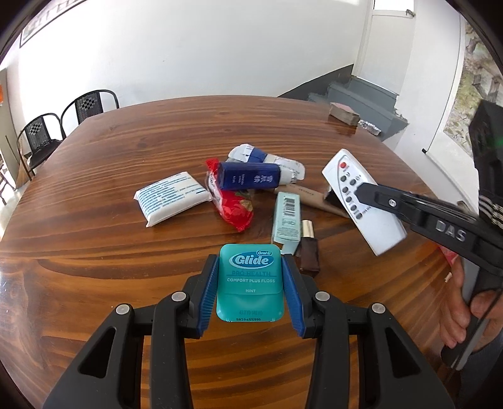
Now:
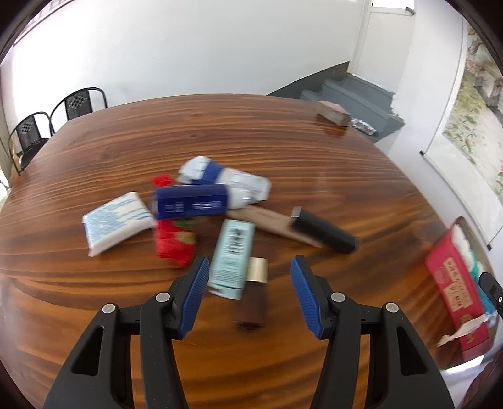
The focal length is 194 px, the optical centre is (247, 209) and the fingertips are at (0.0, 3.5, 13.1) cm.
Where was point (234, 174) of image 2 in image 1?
[276, 158]
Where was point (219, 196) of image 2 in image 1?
[273, 172]
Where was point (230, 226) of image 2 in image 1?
[283, 196]
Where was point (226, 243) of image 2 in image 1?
[283, 208]
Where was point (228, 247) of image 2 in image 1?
[285, 211]
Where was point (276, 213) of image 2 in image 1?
[312, 190]
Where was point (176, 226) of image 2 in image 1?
[238, 196]
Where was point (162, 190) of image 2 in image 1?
[228, 164]
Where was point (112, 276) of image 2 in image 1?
[172, 244]
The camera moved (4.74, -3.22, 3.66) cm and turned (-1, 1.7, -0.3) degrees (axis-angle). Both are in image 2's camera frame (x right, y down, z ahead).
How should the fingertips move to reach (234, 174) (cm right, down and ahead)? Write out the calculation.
In image 1: (276, 158)
Lens distortion: small
With the camera's turn undone = (276, 158) rotated by (1, -1.7, 0.3) degrees = (271, 155)
Shift in x = 271 - 234 = 37 px
Pixels from centre = 271 - 247 = 24 px
Depth = (focal length * move right - pixels from centre * move ahead) / shift = (194 * 4.74 - 24 * 3.66) / 37 = (919.56 - 87.84) / 37 = 831.72 / 37 = 22.5 cm
Right of the camera ≈ -1.6 cm
Down from the camera ≈ -4.2 cm
From the fingertips = (right, down, depth) - fingertips = (-1.6, -4.2, 22.5) - (0.0, 3.5, 13.1) = (-1.6, -7.7, 9.4) cm
Between the fingers? no
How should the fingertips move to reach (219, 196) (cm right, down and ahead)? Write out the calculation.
In image 1: (273, 172)
Lens distortion: small
With the camera's turn undone = (273, 172) rotated by (1, -1.7, 0.3) degrees = (267, 169)
Shift in x = 267 - 219 = 48 px
Pixels from centre = 267 - 247 = 20 px
Depth = (focal length * move right - pixels from centre * move ahead) / shift = (194 * 4.74 - 20 * 3.66) / 48 = (919.56 - 73.2) / 48 = 846.36 / 48 = 17.6 cm
Right of the camera = (x - centre x) * depth / focal length = (219 - 247) * 17.6 / 194 = -2.5 cm
Down from the camera = (y - centre y) * depth / focal length = (196 - 209) * 17.6 / 194 = -1.2 cm
From the fingertips = (right, down, depth) - fingertips = (-2.5, -1.2, 17.6) - (0.0, 3.5, 13.1) = (-2.5, -4.7, 4.5) cm
Between the fingers? no
